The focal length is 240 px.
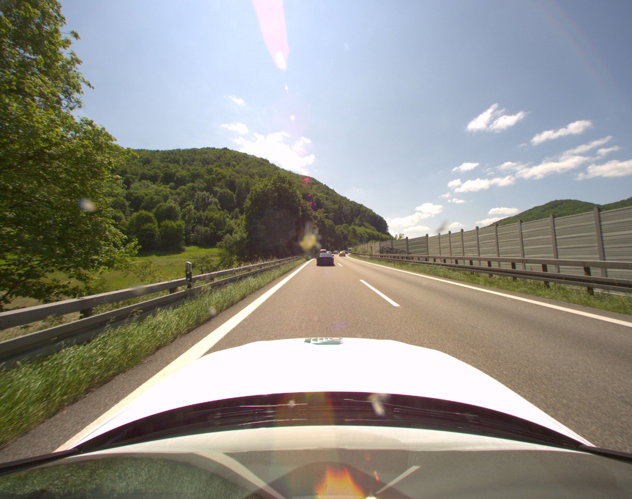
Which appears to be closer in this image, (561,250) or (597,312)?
(597,312)

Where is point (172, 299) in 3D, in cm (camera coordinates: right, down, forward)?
(-316, 108, 506)

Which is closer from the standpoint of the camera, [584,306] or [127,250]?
[584,306]

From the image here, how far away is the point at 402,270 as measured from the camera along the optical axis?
17892mm

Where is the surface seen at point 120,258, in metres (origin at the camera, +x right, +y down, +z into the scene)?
(-6.28, 0.33, 7.43)

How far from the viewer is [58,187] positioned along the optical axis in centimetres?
702

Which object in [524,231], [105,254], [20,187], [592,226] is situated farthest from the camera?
[524,231]

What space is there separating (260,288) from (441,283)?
7.91m

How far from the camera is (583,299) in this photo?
6322 mm

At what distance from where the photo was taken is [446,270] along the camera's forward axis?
43.9 feet

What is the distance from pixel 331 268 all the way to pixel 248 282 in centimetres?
1206

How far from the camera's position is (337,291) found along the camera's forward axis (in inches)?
354

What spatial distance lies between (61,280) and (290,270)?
12.8 metres

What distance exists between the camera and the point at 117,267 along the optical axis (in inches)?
307

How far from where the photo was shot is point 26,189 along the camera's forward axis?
16.6 feet

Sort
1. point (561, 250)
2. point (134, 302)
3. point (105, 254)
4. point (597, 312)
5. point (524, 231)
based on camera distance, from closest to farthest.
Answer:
point (134, 302)
point (597, 312)
point (105, 254)
point (561, 250)
point (524, 231)

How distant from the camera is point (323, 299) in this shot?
7352 millimetres

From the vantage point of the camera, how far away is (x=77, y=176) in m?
5.50

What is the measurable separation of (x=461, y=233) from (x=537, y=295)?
14.3 meters

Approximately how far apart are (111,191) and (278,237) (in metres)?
39.7

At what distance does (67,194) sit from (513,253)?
21842 millimetres

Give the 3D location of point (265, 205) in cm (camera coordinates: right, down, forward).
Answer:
(-969, -742, 4171)

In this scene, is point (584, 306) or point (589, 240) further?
point (589, 240)
